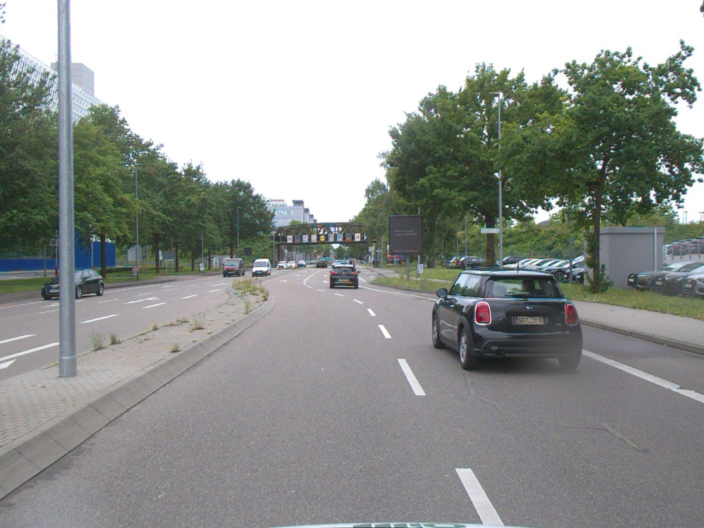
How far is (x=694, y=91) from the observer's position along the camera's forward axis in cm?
2489

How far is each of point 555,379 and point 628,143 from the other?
1782 centimetres

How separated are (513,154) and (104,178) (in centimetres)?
4340

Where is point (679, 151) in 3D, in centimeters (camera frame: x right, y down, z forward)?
(1163, -380, 2489)

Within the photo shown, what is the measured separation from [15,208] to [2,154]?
21.7 ft

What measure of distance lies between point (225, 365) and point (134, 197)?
60517 millimetres

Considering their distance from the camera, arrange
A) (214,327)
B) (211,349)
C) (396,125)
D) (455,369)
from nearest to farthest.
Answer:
(455,369), (211,349), (214,327), (396,125)

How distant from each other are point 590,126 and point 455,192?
16.9 metres

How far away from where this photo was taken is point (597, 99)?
24.6 meters

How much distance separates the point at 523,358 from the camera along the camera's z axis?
30.3 ft

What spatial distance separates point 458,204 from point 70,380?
118 ft

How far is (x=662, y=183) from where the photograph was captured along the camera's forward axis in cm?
2524

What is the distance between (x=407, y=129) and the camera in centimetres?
4456

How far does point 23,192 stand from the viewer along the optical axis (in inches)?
1759

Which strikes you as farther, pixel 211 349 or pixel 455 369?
pixel 211 349

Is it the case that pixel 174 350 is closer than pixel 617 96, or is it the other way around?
pixel 174 350

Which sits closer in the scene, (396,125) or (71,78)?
(71,78)

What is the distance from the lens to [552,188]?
1190 inches

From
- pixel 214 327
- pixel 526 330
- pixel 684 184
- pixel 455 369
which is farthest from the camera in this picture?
pixel 684 184

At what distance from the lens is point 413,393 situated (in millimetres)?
8130

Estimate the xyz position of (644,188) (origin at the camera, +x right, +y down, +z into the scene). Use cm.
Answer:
(971, -239, 2333)

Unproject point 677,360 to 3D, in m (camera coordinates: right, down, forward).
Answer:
(5.13, 1.45, 11.05)

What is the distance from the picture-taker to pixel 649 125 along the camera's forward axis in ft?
76.5
